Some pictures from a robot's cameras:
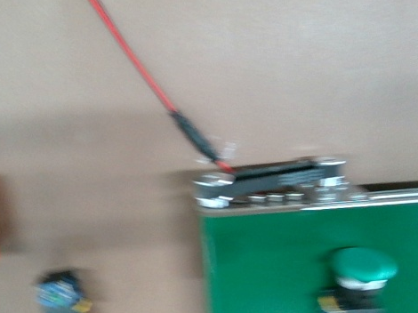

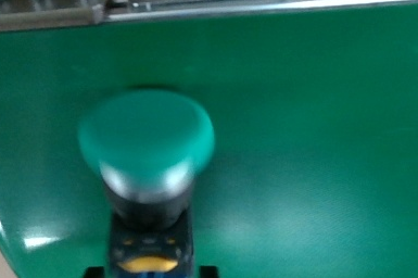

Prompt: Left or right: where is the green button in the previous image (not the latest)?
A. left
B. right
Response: B. right

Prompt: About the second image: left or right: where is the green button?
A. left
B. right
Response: A. left

